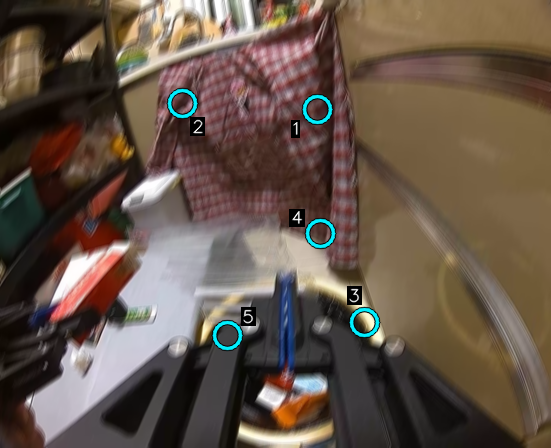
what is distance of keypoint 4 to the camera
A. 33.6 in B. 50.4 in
A
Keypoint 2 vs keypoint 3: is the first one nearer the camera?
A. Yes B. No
B
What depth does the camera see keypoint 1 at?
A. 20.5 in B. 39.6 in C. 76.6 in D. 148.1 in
A
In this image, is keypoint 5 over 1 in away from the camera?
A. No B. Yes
B
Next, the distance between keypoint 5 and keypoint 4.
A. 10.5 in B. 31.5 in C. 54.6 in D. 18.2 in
B
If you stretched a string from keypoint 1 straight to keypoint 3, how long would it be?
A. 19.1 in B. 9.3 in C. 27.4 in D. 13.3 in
A
